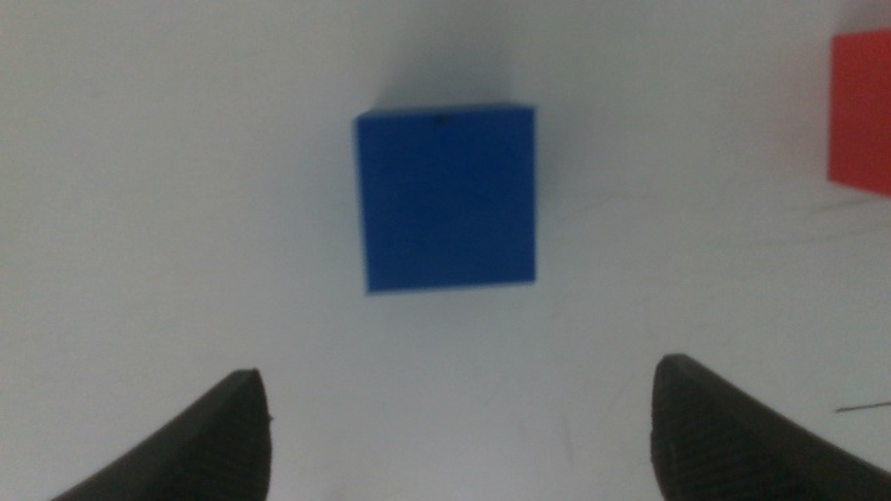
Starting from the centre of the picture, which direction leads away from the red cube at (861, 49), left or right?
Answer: Left.
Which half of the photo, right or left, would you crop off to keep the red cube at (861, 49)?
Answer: Left.
